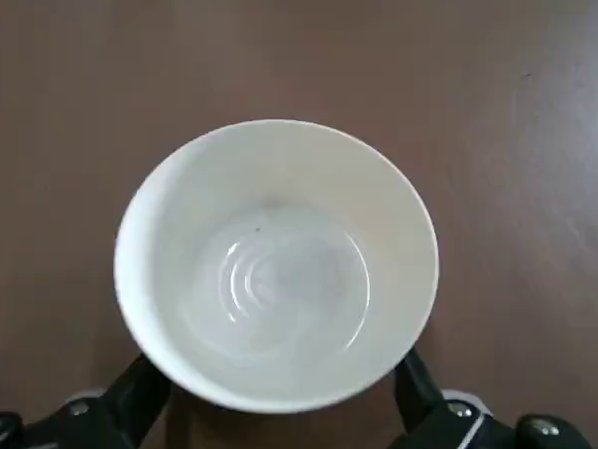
Operator: Tell me if the bowl located at (278,264) is nearer to the camera than 80 millimeters. Write 1 for yes and 0 for no.
Robot: 0
Operator: Work out how far the surface at (335,2) is from the camera's viewpoint.
Robot: Roughly 297 millimeters.
Operator: What depth would a depth sensor at the camera report for the surface at (157,86)?
Robot: Estimated at 244 millimeters.
Operator: Of the surface at (367,88) and the surface at (588,439), which sits deeper in the scene?
Robot: The more distant is the surface at (367,88).
Operator: Order the surface at (238,214) and the surface at (380,444) by distance to the camera: which is closest?
Robot: The surface at (380,444) sits closer.
